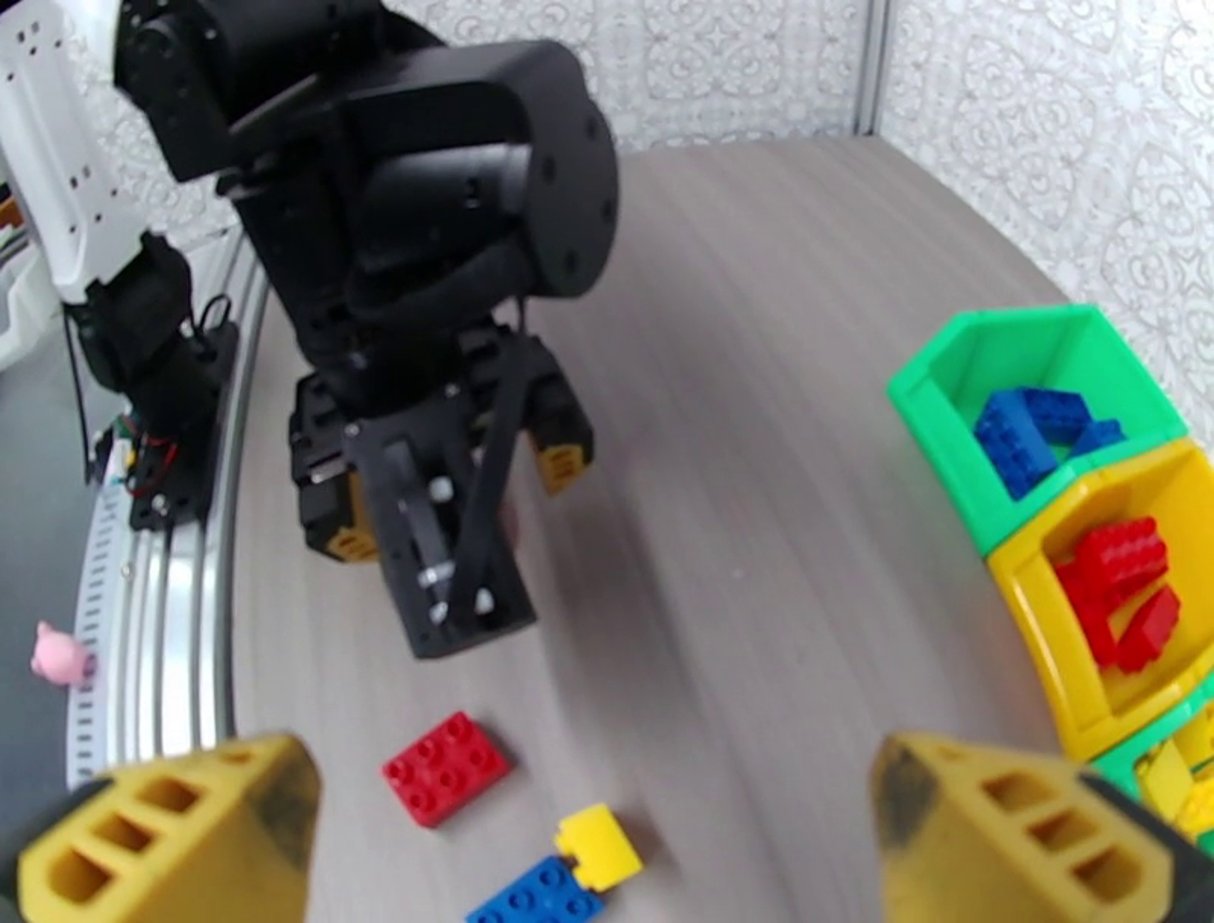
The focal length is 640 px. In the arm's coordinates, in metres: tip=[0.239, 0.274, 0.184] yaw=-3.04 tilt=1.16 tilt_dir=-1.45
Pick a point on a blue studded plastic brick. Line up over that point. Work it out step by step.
Blue studded plastic brick: pixel (545, 896)
Going straight down, the gripper lands at: (626, 849)
Error right in the picture ≈ -0.031 m
Error up in the picture ≈ -0.020 m
Picture right, in the arm's axes = (cos(yaw), sin(yaw)) = (cos(-3.04), sin(-3.04)) = (-0.995, -0.101)
Picture up, in the arm's axes = (-sin(yaw), cos(yaw)) = (0.101, -0.995)
Move = error right × picture right + error up × picture up = -0.031 × (-0.995, -0.101) + (-0.020) × (0.101, -0.995) = (0.029, 0.023) m
New position = tip + move = (0.239, 0.274) + (0.029, 0.023) = (0.268, 0.297) m
Length of the move = √(0.029² + 0.023²) = 0.037 m
Already lined up (within 0.02 m)? 0.037 ≥ 0.02, so no
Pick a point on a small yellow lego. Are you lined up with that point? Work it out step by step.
Small yellow lego: pixel (592, 841)
Going straight down, the gripper lands at: (626, 849)
Error right in the picture ≈ -0.013 m
Error up in the picture ≈ 0.003 m
Picture right, in the arm's axes = (cos(yaw), sin(yaw)) = (cos(-3.04), sin(-3.04)) = (-0.995, -0.101)
Picture up, in the arm's axes = (-sin(yaw), cos(yaw)) = (0.101, -0.995)
Move = error right × picture right + error up × picture up = -0.013 × (-0.995, -0.101) + 0.003 × (0.101, -0.995) = (0.013, -0.002) m
New position = tip + move = (0.239, 0.274) + (0.013, -0.002) = (0.252, 0.272) m
Length of the move = √(0.013² + (-0.002)²) = 0.013 m
Lined up (within 0.02 m)? 0.013 < 0.02, so yes
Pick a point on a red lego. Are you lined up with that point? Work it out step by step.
Red lego: pixel (452, 764)
Going straight down, the gripper lands at: (626, 849)
Error right in the picture ≈ -0.071 m
Error up in the picture ≈ 0.036 m
Picture right, in the arm's axes = (cos(yaw), sin(yaw)) = (cos(-3.04), sin(-3.04)) = (-0.995, -0.101)
Picture up, in the arm's axes = (-sin(yaw), cos(yaw)) = (0.101, -0.995)
Move = error right × picture right + error up × picture up = -0.071 × (-0.995, -0.101) + 0.036 × (0.101, -0.995) = (0.074, -0.029) m
New position = tip + move = (0.239, 0.274) + (0.074, -0.029) = (0.313, 0.245) m
Length of the move = √(0.074² + (-0.029)²) = 0.079 m
Lined up (within 0.02 m)? 0.079 ≥ 0.02, so no
